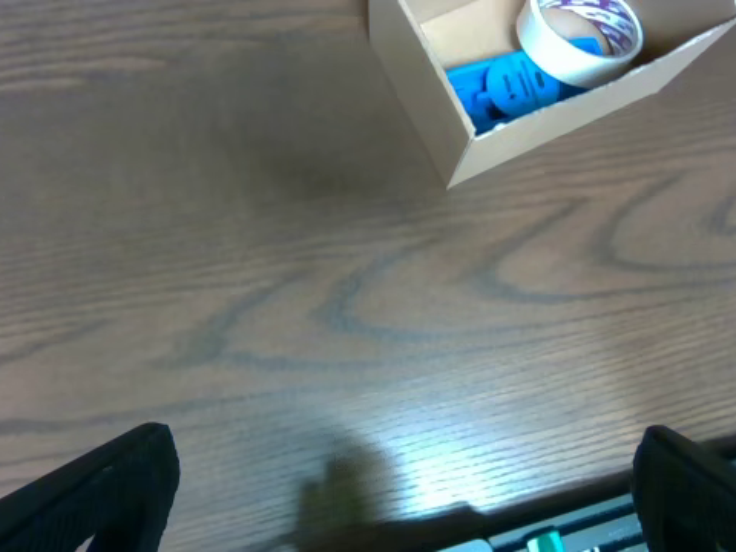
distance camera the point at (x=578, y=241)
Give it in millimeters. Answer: The point at (x=578, y=241) sits about 365 millimeters away.
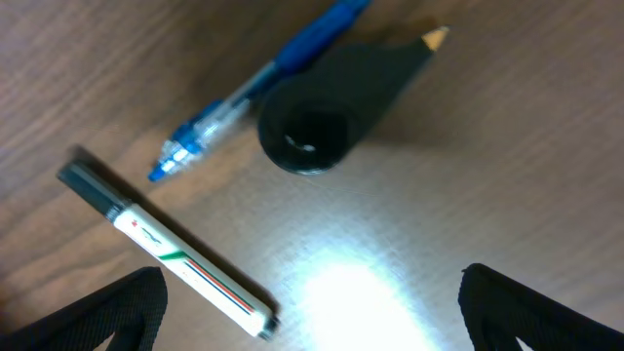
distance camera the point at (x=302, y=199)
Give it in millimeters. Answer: The point at (x=302, y=199) sits about 167 millimeters away.
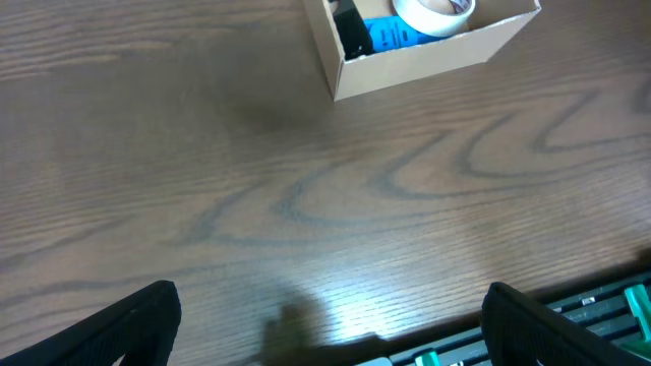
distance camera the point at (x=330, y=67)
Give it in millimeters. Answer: The point at (x=330, y=67) sits about 338 millimeters away.
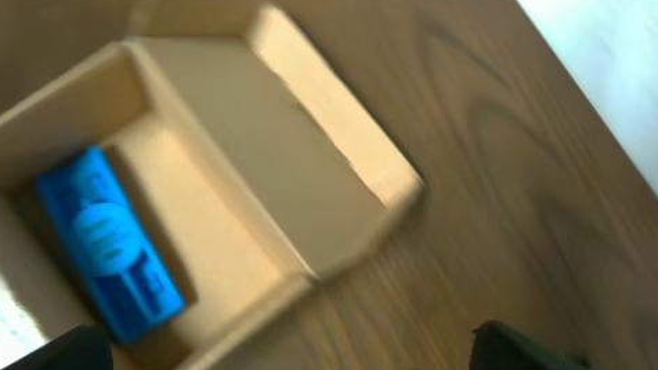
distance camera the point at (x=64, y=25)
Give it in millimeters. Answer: The point at (x=64, y=25) sits about 365 millimeters away.
